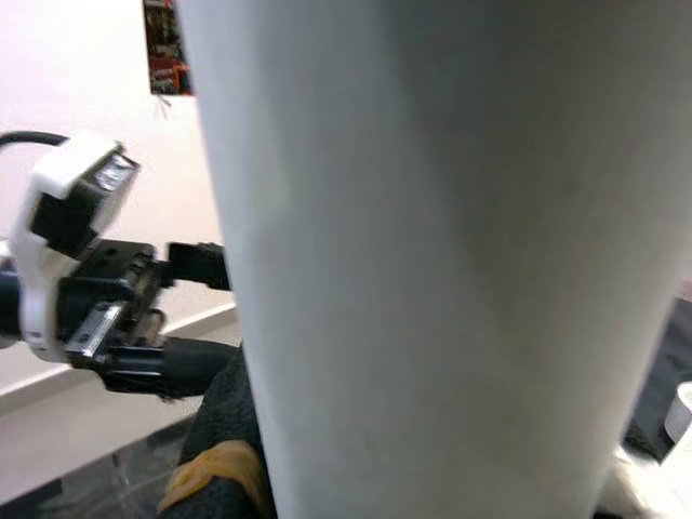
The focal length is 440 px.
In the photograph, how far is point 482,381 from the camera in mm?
55

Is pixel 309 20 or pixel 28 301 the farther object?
pixel 28 301

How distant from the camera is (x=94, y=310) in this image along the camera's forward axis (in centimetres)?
19.4

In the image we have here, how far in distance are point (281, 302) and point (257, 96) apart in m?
0.03

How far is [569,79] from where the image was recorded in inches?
1.66

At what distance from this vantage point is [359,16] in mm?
42

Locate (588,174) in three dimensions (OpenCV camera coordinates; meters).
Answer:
(0.024, -0.008, 0.045)

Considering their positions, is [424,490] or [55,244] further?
[55,244]

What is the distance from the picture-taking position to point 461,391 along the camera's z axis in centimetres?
5.6

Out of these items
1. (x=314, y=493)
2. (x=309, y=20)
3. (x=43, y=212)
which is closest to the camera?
(x=309, y=20)

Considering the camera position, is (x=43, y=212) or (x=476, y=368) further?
(x=43, y=212)

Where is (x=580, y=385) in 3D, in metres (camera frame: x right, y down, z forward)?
(0.029, 0.016, 0.055)

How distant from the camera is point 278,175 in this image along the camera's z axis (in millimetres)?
49

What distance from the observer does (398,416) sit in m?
0.06

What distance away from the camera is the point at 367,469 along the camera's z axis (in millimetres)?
61

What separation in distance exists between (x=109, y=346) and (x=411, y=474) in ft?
0.57

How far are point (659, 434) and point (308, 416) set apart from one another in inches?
15.59

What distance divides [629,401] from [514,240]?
0.112ft

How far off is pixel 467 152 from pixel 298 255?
0.073 ft

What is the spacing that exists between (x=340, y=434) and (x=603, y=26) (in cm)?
5.5

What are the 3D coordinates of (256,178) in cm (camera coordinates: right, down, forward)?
(-1.1, -0.9, 5.1)

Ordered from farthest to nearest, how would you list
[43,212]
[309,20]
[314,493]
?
[43,212]
[314,493]
[309,20]

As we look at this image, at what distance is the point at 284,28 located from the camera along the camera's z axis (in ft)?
0.14
